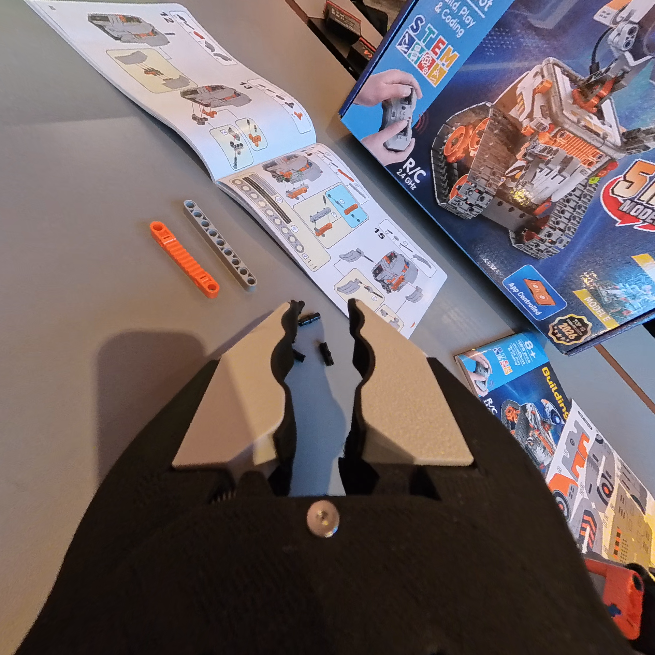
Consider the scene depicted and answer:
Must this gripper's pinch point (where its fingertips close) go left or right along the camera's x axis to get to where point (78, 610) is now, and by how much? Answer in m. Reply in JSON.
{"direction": "left", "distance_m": 0.037}

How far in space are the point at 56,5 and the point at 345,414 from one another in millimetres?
359

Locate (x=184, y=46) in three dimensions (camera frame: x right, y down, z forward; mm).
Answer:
(-127, -249, 243)

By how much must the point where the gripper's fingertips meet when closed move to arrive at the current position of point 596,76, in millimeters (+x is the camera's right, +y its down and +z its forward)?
(189, -161, 38)

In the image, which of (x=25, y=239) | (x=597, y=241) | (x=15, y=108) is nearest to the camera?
(x=25, y=239)

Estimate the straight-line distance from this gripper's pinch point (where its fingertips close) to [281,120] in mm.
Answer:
189

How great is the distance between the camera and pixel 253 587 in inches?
1.67

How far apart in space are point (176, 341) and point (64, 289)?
5.8 cm

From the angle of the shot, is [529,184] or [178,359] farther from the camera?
[529,184]

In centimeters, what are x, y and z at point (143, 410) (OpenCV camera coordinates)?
(-8.9, 4.0, 13.3)

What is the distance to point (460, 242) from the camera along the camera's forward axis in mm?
264

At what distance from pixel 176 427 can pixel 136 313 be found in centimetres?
10.5

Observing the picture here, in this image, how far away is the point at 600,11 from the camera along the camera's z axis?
0.592 ft

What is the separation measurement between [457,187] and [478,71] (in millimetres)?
80

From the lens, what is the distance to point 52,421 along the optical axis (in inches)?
4.65

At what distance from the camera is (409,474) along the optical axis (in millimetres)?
63

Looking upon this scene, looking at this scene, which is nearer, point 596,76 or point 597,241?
point 596,76

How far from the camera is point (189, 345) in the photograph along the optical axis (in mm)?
153

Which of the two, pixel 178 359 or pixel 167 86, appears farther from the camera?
pixel 167 86

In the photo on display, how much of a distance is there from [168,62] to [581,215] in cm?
35.8

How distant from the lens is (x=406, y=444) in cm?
6.7

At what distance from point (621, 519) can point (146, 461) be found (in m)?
0.369

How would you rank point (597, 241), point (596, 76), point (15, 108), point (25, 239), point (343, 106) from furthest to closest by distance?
point (343, 106) > point (597, 241) > point (596, 76) > point (15, 108) > point (25, 239)

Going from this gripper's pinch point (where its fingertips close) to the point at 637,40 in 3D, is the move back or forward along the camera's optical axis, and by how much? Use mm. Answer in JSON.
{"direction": "forward", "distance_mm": 25}

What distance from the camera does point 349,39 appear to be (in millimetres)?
399

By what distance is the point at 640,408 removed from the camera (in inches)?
13.16

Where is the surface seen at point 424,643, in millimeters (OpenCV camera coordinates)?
(13, 43, 38)
